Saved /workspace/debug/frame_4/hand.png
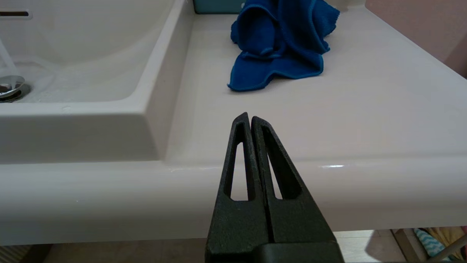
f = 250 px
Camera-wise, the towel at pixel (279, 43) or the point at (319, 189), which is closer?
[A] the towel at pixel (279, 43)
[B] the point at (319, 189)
[B]
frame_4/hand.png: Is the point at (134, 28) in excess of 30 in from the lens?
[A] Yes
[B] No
[B]
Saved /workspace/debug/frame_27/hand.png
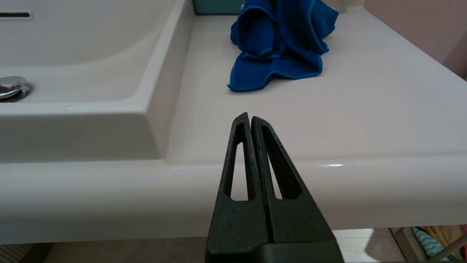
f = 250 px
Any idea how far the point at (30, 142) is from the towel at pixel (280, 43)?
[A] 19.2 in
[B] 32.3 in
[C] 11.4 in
[C]
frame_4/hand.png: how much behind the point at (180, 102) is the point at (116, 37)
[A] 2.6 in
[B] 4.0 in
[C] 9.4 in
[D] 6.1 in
[D]
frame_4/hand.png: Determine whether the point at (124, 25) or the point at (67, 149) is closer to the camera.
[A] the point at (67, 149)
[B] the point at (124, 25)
[A]
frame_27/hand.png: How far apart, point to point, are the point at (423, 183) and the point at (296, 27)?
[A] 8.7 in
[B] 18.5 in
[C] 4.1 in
[A]
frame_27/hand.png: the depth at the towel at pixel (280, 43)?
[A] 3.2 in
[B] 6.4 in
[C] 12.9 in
[C]
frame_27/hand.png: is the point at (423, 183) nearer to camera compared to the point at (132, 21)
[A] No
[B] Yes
[B]
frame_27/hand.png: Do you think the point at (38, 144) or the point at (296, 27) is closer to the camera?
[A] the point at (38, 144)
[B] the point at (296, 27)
[A]
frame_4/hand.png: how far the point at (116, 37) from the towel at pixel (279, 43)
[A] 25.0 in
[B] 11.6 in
[B]
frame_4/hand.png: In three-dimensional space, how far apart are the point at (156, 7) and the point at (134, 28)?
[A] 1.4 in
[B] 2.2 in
[B]
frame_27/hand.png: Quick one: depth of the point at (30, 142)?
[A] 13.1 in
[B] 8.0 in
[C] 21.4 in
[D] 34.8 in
[B]
